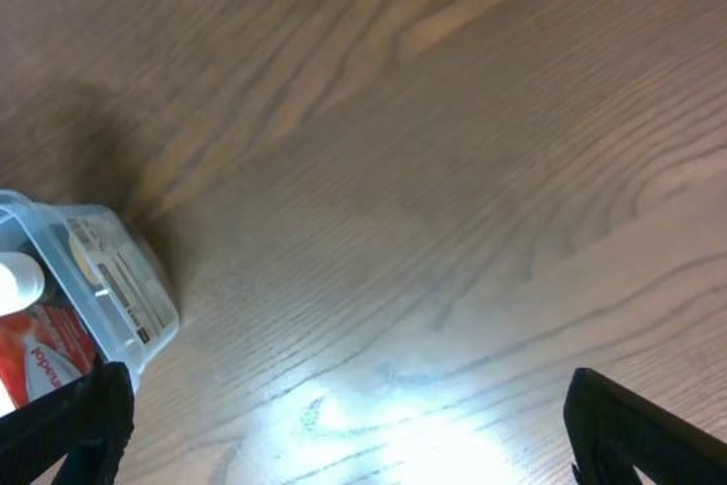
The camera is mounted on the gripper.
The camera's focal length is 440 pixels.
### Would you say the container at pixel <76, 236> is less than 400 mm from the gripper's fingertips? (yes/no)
yes

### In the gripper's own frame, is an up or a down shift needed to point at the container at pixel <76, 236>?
down

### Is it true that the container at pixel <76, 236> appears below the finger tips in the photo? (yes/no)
no

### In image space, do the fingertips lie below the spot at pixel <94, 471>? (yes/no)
no

